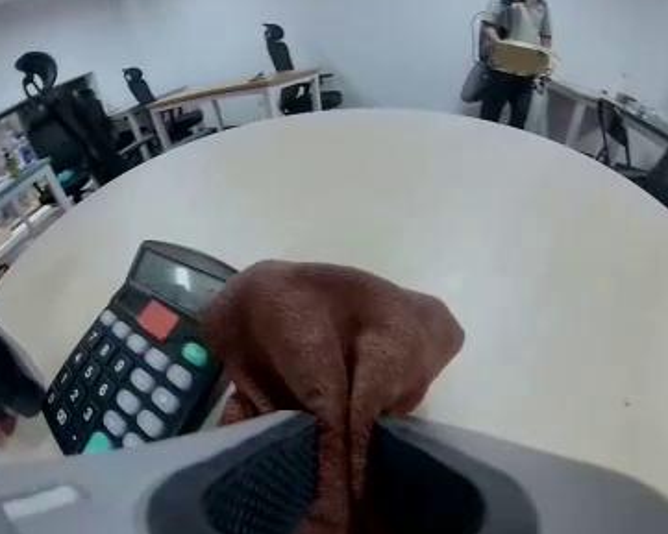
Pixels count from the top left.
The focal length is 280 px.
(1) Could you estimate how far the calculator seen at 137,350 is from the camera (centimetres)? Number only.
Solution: 14.0
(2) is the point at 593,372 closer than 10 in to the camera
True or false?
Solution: True.
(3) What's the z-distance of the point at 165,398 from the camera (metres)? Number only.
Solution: 0.122
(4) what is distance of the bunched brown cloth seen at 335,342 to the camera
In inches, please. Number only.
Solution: 4.1
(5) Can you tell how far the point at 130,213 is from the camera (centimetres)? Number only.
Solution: 34.5
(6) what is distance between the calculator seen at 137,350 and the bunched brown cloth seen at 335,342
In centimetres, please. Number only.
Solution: 12.2
